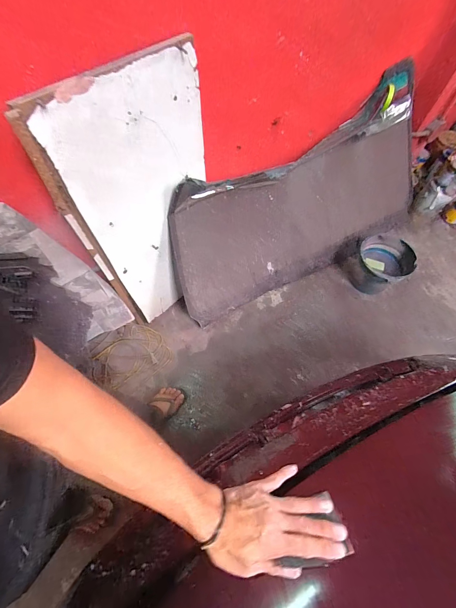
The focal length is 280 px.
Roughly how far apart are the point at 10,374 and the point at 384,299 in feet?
4.961

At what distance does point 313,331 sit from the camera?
135.8 cm

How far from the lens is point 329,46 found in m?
0.804

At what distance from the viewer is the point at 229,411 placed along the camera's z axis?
124.3 cm

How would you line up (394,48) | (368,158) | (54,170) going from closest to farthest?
(54,170), (394,48), (368,158)

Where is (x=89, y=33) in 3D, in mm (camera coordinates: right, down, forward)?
(-355, -695, 714)

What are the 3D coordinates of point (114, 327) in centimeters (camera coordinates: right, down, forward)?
(-48.4, 10.0, 119.1)

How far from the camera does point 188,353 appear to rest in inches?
52.90

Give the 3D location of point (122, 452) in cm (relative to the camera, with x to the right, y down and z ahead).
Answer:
(-11.2, 15.8, 29.6)

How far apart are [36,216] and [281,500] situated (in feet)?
3.080

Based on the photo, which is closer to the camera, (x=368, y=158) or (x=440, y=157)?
(x=368, y=158)

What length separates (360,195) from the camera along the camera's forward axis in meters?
1.279

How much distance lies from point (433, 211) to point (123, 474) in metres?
1.700

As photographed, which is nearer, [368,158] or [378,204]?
[368,158]

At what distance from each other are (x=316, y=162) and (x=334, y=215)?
28.0cm

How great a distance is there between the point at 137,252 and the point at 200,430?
0.786m

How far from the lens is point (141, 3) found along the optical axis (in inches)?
24.27

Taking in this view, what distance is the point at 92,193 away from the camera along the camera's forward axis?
0.723 metres

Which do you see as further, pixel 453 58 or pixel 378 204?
pixel 378 204

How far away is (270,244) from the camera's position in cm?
132.6

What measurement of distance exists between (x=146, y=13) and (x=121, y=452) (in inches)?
35.54

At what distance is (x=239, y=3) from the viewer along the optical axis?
597 mm

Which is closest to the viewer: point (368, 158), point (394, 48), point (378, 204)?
point (394, 48)
